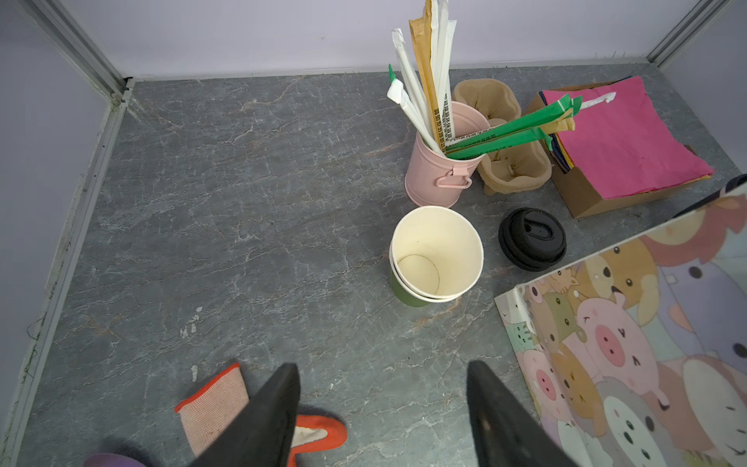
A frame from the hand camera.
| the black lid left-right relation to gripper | right |
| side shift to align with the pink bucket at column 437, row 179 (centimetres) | right by 8 |
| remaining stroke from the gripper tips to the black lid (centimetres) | 26 |
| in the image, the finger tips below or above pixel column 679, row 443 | above |
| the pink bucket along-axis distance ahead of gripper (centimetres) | 27 |
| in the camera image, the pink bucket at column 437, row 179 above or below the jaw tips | above |
